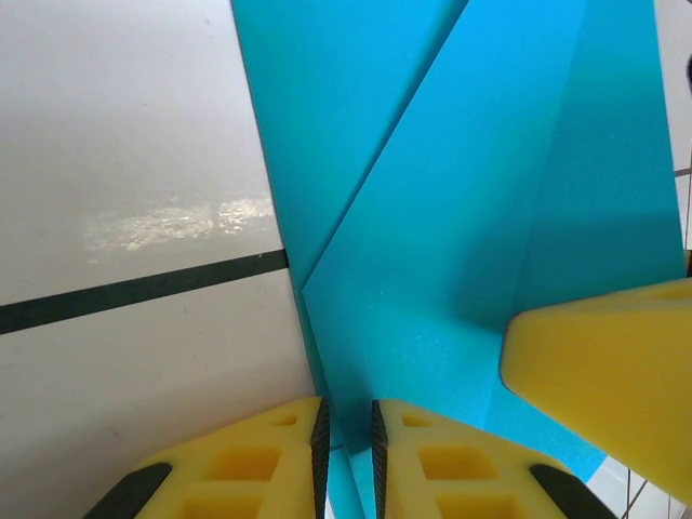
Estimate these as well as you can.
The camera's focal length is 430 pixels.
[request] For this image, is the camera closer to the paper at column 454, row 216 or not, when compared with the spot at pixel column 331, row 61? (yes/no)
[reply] no
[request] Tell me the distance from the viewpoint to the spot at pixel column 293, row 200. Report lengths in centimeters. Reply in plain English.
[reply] 8.5 cm or so.
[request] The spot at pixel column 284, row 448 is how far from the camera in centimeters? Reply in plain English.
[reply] That's 7.0 cm.
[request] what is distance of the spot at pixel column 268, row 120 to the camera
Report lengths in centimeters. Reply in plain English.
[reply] Maybe 8.0 cm.
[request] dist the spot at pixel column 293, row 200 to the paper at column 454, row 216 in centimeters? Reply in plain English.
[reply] Roughly 5.2 cm.
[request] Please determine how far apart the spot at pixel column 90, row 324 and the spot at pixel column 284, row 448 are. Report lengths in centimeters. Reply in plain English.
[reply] Estimated: 3.6 cm.
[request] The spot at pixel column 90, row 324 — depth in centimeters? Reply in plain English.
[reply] Close to 6.5 cm.
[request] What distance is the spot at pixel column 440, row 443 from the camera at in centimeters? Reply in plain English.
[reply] The depth is 7.1 cm.
